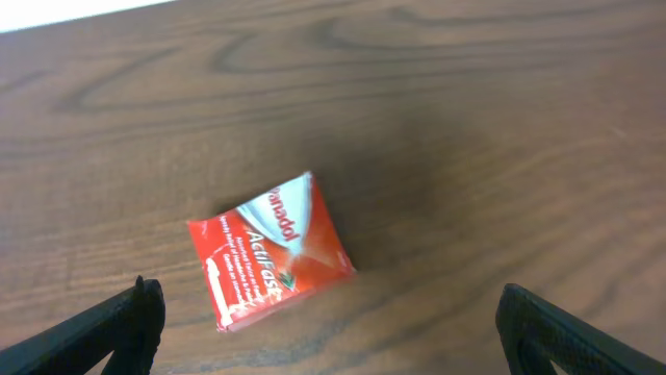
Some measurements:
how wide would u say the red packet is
3.2 inches
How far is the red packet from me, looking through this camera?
7.8 inches
